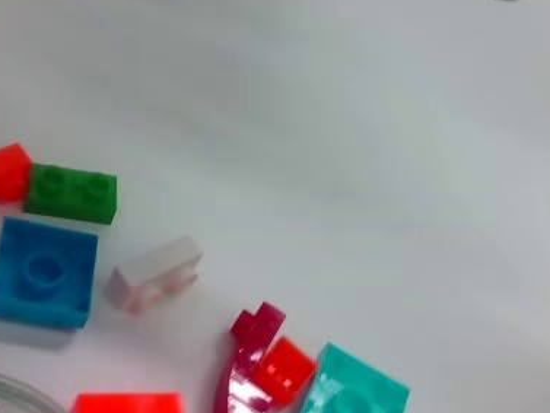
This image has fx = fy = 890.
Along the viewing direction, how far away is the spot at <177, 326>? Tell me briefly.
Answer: 11.9 inches from the camera.
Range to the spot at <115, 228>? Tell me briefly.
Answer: Somewhere near 12.5 inches.
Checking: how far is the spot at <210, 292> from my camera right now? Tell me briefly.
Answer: Roughly 12.4 inches.
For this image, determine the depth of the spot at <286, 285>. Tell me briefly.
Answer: Around 13.0 inches.
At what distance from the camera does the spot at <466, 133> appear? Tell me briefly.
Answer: Looks like 16.8 inches.
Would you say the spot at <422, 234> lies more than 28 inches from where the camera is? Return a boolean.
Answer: false
